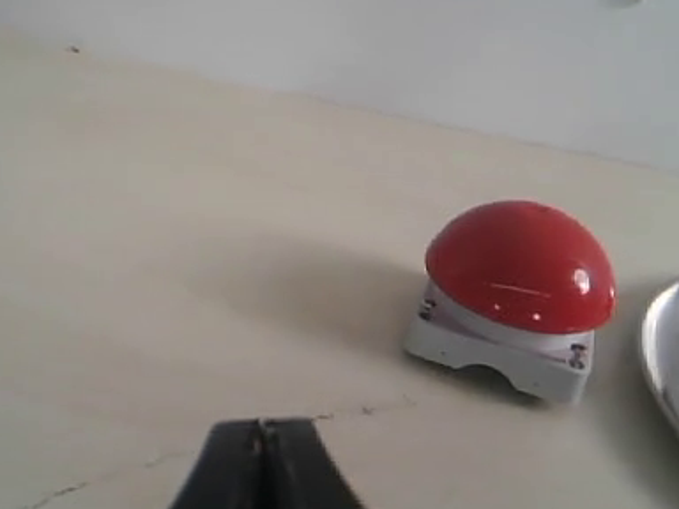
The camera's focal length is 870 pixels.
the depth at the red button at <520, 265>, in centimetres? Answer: Its depth is about 42 centimetres.
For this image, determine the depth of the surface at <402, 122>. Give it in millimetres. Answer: Somewhere near 687 millimetres.
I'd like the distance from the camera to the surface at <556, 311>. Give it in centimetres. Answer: 41 centimetres from the camera.
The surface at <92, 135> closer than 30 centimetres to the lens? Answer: no
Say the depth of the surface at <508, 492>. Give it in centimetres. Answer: The surface at <508, 492> sits about 38 centimetres away.
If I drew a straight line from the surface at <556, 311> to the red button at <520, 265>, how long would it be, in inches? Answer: Around 1 inch, point to point.
